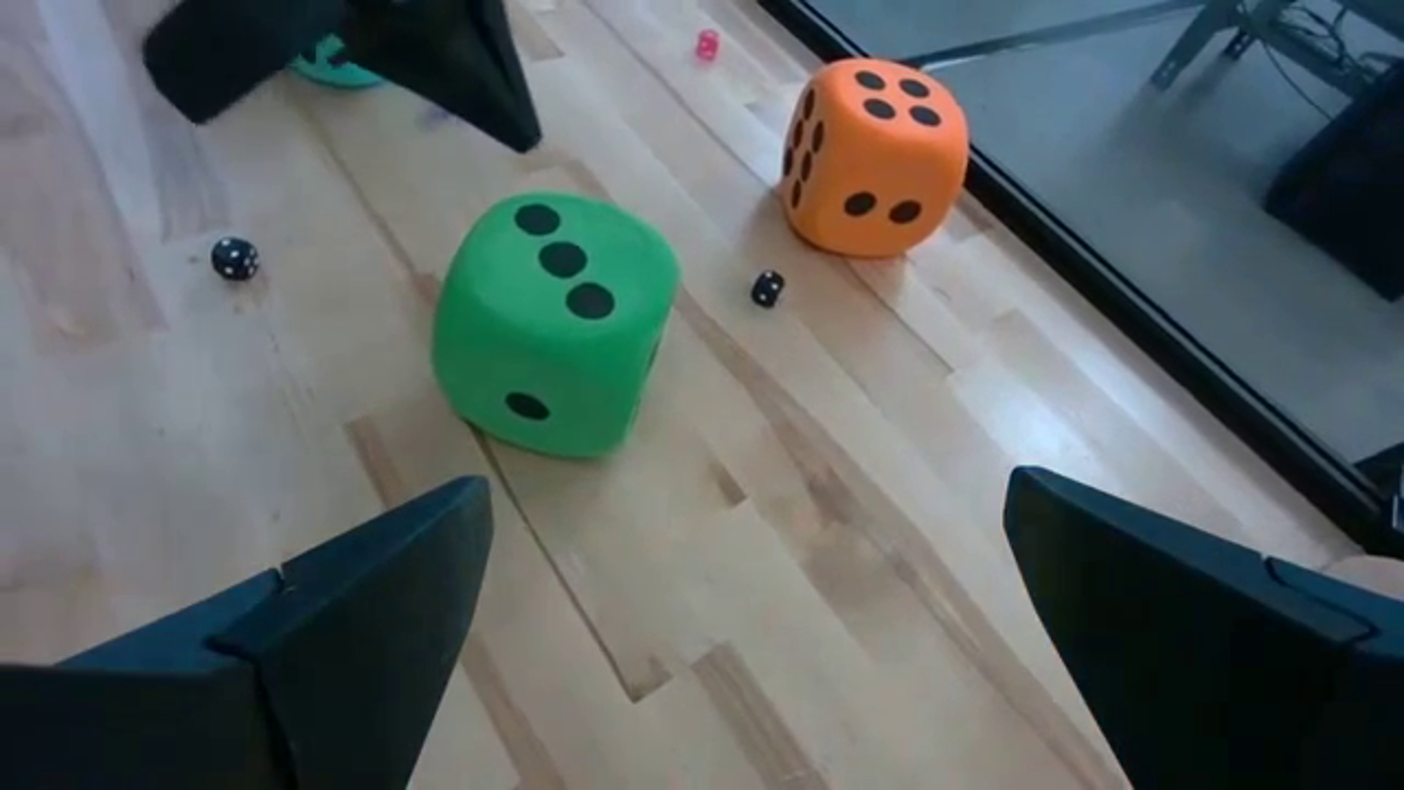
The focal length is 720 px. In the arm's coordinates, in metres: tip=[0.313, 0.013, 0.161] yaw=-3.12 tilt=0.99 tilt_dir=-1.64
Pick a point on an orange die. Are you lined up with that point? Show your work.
Orange die: at (878, 152)
Spot straight below the gripper: (655, 733)
Offset right in the image ≈ 0.095 m
Offset up in the image ≈ 0.255 m
Image right, in the arm's axes = (cos(yaw), sin(yaw)) = (cos(-3.12), sin(-3.12)) = (-1.000, -0.022)
Image up, in the arm's axes = (-sin(yaw), cos(yaw)) = (0.022, -1.000)
Move = offset right × image right + offset up × image up = 0.095 × (-1.000, -0.022) + 0.255 × (0.022, -1.000) = (-0.089, -0.257) m
Target = tip + move = (0.313, 0.013) + (-0.089, -0.257) = (0.224, -0.244) m
Distance to move = √((-0.089)² + (-0.257)²) = 0.272 m
Lined up (within 0.02 m)? 0.272 ≥ 0.02, so no
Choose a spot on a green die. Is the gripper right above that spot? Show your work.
Green die: at (553, 328)
Spot straight below the gripper: (655, 733)
Offset right in the image ≈ -0.048 m
Offset up in the image ≈ 0.111 m
Image right, in the arm's axes = (cos(yaw), sin(yaw)) = (cos(-3.12), sin(-3.12)) = (-1.000, -0.022)
Image up, in the arm's axes = (-sin(yaw), cos(yaw)) = (0.022, -1.000)
Move = offset right × image right + offset up × image up = -0.048 × (-1.000, -0.022) + 0.111 × (0.022, -1.000) = (0.050, -0.110) m
Target = tip + move = (0.313, 0.013) + (0.050, -0.110) = (0.363, -0.097) m
Distance to move = √(0.050² + (-0.110)²) = 0.121 m
Lined up (within 0.02 m)? 0.121 ≥ 0.02, so no
